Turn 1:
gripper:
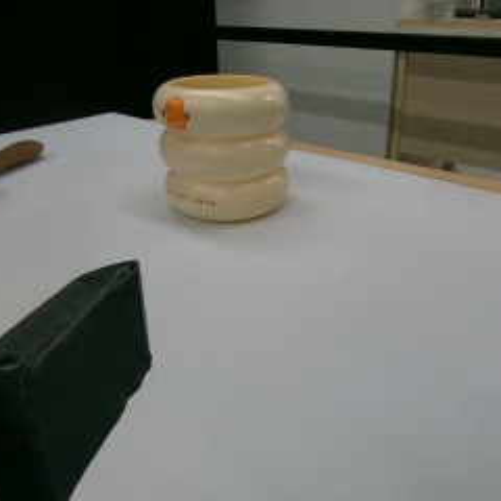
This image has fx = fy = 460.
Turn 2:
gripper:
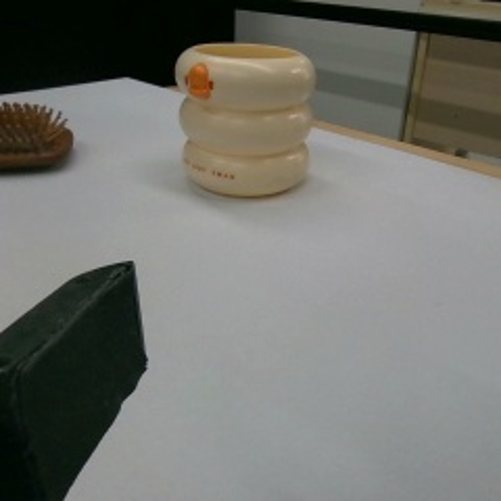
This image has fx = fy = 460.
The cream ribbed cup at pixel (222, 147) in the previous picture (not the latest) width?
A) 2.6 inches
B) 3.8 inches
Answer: B
